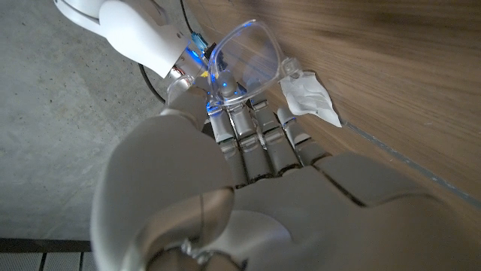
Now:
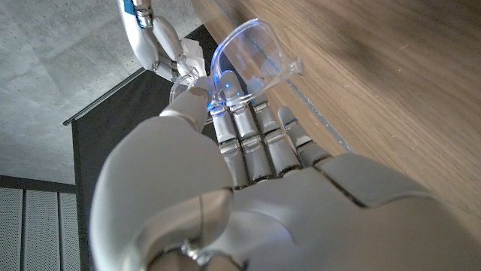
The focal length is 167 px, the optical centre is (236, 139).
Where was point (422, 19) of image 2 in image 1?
out of view
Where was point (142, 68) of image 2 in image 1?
hidden
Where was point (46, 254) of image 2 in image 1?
out of view
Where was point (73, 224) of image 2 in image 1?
out of view
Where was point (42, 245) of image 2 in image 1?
out of view
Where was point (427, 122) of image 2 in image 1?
out of view
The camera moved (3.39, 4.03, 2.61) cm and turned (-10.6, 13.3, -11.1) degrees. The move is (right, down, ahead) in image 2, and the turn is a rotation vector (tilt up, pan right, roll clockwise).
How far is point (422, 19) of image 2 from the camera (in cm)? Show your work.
Match in image 1: out of view, so can't triangulate
Estimated depth ≈ 13.7 cm
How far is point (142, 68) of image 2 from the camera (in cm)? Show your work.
Match in image 1: hidden, so can't triangulate
Estimated depth ≈ 94.7 cm
